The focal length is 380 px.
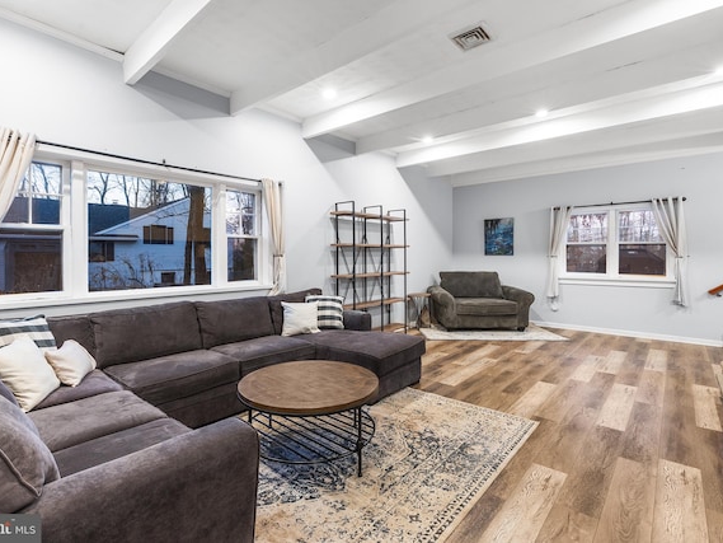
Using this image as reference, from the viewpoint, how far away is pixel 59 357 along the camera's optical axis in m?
2.22

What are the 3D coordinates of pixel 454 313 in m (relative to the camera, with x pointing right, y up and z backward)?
(1.42, -0.64, -5.80)

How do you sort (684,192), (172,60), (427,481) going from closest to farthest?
(427,481) → (172,60) → (684,192)

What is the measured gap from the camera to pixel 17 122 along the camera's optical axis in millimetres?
2569

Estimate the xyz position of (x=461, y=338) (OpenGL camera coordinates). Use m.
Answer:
(1.44, -0.97, -5.42)

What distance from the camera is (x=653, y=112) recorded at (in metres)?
3.77

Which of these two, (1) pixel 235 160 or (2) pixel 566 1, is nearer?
(2) pixel 566 1

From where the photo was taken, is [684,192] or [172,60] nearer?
[172,60]

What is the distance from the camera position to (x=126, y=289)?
3.25 meters

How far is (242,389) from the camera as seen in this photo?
2.16 metres

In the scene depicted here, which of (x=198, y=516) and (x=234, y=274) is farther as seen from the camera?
(x=234, y=274)

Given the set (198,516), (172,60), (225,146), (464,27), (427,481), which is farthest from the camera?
(225,146)

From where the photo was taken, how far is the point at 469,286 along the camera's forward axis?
6.49 metres

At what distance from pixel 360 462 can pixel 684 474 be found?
1.82m

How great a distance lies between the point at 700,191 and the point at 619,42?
3825mm

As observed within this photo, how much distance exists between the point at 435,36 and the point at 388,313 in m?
3.87

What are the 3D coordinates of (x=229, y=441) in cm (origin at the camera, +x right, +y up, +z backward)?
(-45, -58, -128)

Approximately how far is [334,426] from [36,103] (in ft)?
10.1

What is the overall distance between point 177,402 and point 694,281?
6368 mm

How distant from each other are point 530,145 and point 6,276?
18.8 feet

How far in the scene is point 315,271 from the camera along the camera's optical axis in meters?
4.70

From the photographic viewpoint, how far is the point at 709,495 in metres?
1.95

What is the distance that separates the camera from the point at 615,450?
2.38 meters
